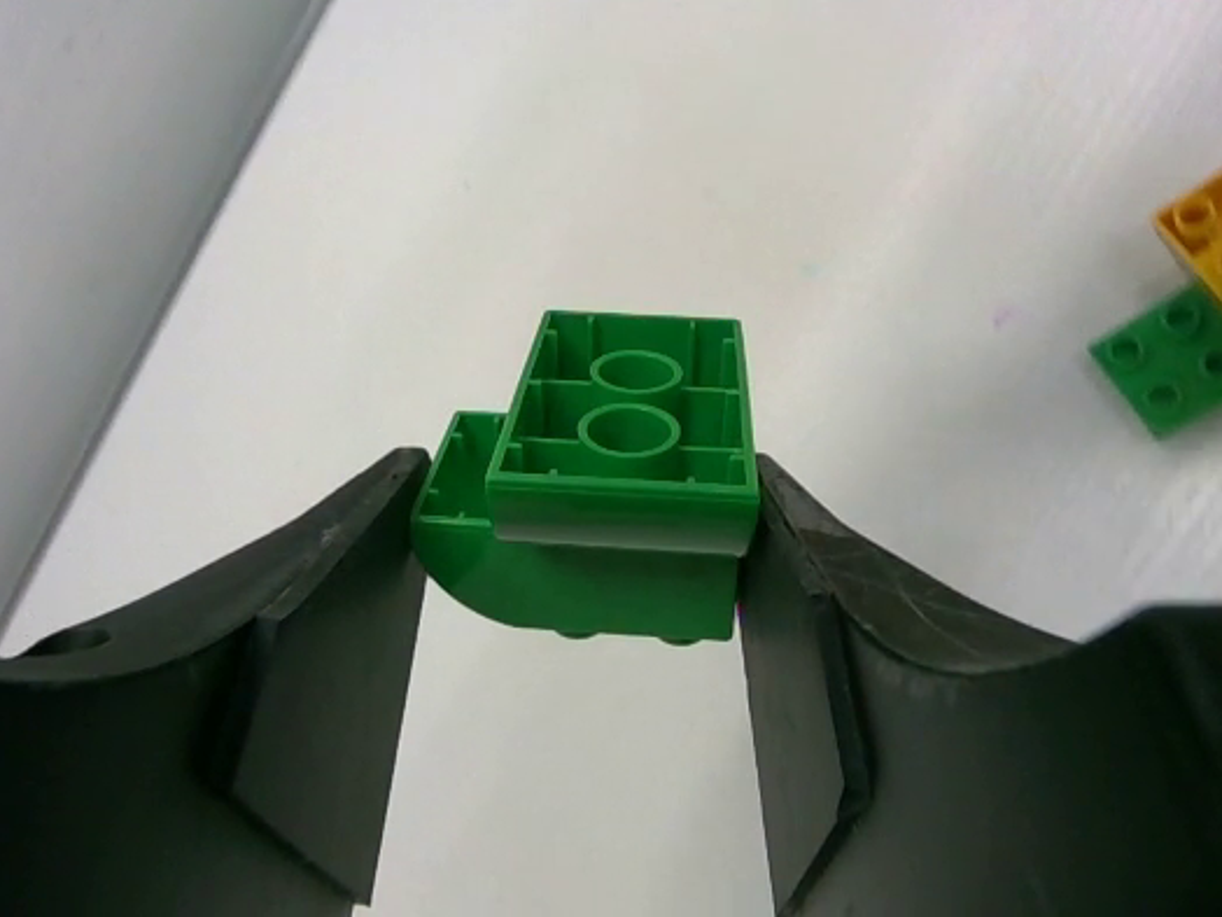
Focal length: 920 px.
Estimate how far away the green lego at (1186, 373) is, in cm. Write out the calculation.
Real size ≈ 3.1 cm
Edges: (1149, 312), (1209, 412)
Apparent size = √((1209 − 1149)² + (412 − 312)²) = 117 px
Depth = focal length × real size ÷ apparent size = 920 × 3.1 ÷ 117 = 24.4 cm
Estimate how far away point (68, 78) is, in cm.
52.6
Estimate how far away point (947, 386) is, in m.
0.286
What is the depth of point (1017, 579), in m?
0.262
